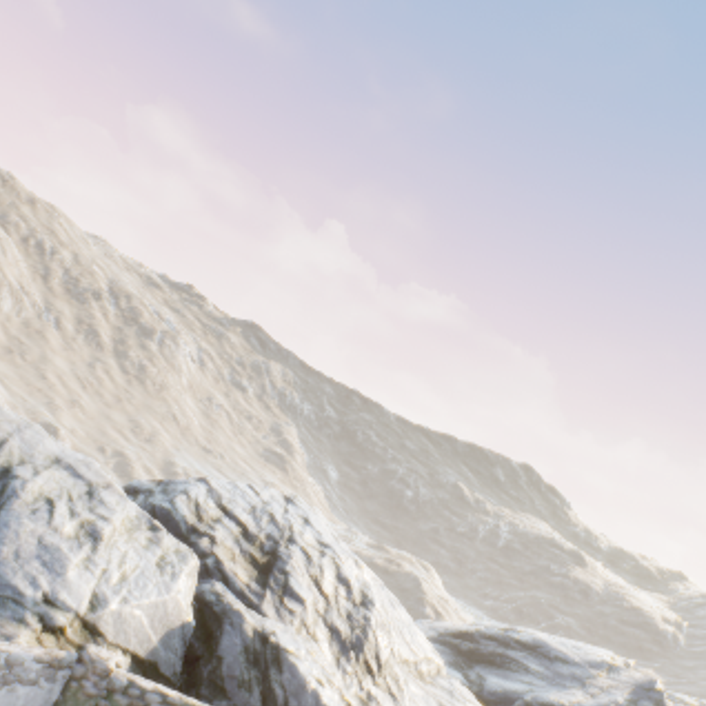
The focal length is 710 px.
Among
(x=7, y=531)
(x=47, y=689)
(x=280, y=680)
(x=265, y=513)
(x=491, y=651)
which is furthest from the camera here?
(x=491, y=651)

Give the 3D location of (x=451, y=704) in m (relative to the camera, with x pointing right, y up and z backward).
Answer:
(3.96, -13.75, -27.33)

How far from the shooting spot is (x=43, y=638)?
14.9 metres

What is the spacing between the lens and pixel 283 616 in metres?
22.8

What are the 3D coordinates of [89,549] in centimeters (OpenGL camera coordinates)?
(-615, -471, -1735)

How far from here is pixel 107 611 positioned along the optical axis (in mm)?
16134

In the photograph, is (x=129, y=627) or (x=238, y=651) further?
(x=238, y=651)

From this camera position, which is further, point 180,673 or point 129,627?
point 180,673

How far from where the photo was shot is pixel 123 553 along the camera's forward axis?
59.3 feet

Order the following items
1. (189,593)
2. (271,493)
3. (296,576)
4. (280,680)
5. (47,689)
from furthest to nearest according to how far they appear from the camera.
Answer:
(271,493) → (296,576) → (189,593) → (280,680) → (47,689)

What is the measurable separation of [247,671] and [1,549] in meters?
6.73

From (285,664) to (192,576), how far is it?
11.6 feet

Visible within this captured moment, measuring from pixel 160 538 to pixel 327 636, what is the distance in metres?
7.45

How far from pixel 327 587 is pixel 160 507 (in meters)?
7.05

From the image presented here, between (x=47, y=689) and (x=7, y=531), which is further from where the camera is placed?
(x=7, y=531)

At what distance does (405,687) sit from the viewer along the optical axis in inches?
992

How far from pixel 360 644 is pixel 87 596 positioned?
11482 mm

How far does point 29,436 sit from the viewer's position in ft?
67.7

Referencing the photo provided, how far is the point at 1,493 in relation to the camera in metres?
17.3

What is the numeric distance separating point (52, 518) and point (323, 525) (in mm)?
16681

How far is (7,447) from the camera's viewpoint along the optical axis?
19.5 m

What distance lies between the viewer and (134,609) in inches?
665

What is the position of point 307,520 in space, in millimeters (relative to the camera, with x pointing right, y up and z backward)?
(-1796, -7239, -30546)
